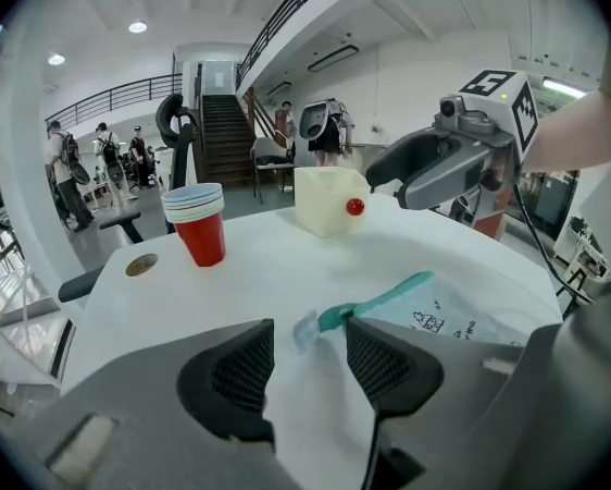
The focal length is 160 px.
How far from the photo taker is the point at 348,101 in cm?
233.7

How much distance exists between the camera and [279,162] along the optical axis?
6.116 feet

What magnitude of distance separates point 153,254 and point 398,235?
1.522 ft

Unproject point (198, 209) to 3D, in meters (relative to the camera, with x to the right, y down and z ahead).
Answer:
(-0.124, -0.041, 0.168)

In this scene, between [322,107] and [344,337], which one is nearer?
[344,337]

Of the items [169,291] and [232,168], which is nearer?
[169,291]

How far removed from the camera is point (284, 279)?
0.667 ft

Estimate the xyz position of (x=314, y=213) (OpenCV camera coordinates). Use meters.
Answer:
(0.016, -0.055, 0.286)

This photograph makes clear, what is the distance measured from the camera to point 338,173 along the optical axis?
0.308 m

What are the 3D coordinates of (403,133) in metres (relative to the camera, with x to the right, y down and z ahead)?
(1.413, -1.595, 1.860)

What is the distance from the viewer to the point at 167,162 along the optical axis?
1.966 meters

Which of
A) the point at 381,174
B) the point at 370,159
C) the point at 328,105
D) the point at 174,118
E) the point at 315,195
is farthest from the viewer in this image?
the point at 370,159

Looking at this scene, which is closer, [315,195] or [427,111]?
[315,195]

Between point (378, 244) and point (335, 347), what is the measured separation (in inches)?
8.05

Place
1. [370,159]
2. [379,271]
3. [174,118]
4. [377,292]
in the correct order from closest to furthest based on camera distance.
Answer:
[377,292] → [379,271] → [174,118] → [370,159]

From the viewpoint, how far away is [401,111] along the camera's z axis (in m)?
1.744

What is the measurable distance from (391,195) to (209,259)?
8.300 feet

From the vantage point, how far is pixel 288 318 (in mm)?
155

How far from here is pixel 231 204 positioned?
6.293ft

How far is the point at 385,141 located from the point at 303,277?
283.6 centimetres

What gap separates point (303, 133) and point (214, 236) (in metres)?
1.872

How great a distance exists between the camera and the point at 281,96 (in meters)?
3.599

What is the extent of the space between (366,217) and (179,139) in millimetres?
579
